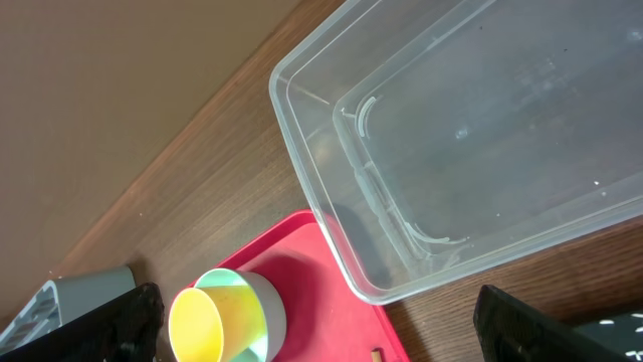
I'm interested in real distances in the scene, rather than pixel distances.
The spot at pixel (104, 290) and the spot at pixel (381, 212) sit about 16.9 inches from each other.
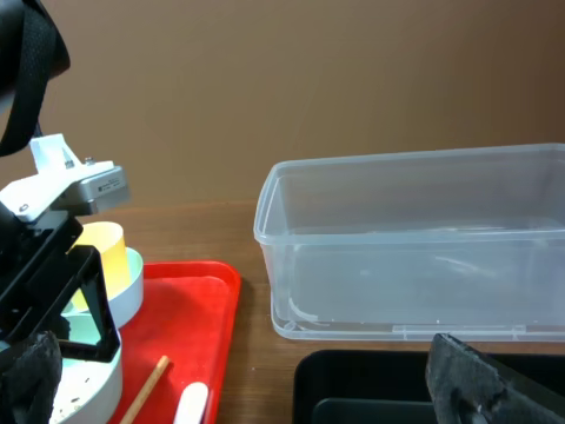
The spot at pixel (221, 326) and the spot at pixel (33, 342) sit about 11.5 inches from each other.
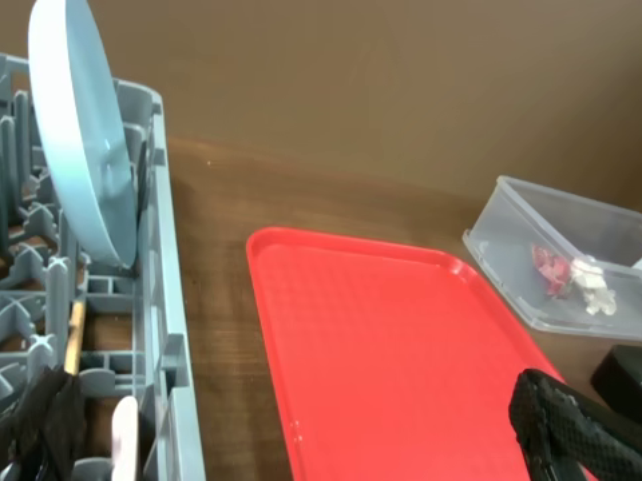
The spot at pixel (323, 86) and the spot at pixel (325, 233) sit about 8.5 inches from each other.
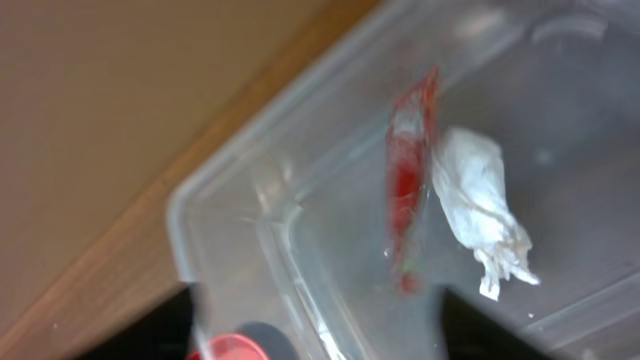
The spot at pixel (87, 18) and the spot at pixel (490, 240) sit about 12.1 inches from each other.
